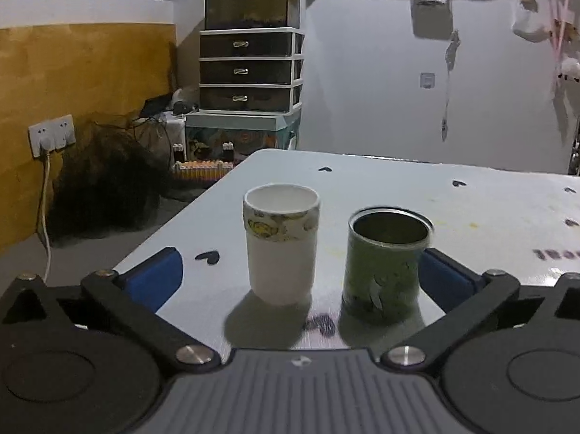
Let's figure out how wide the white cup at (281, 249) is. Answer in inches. To grasp the white cup at (281, 249), the gripper must open about 2.3 inches.
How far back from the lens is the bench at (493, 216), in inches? The camera sees the bench at (493, 216) at a depth of 19.0 inches.
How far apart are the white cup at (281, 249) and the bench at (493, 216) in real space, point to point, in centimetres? Measured point to point, the white cup at (281, 249) and the bench at (493, 216) are 36.6 centimetres apart.
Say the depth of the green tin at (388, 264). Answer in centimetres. The estimated depth of the green tin at (388, 264) from the camera is 27.0 centimetres.
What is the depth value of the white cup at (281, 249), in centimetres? The camera is separated from the white cup at (281, 249) by 28.1 centimetres.
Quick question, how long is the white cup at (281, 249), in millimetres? At full length, the white cup at (281, 249) measures close to 113 millimetres.
